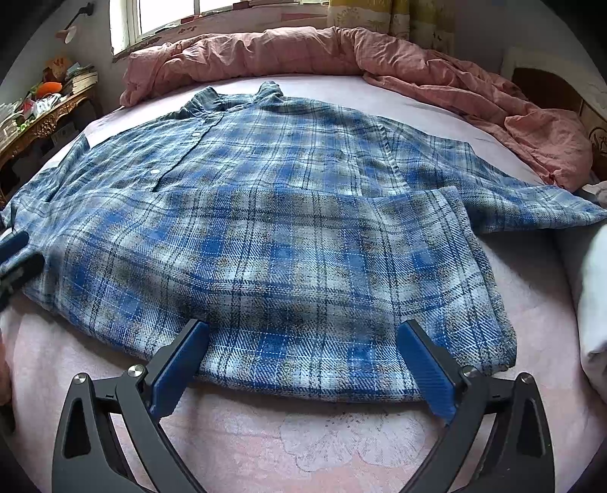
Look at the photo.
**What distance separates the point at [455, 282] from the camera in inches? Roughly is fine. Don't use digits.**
four inches

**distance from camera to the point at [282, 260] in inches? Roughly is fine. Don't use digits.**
five inches

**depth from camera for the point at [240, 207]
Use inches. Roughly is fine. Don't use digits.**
six inches

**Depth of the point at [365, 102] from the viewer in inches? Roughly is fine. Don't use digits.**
fifteen inches

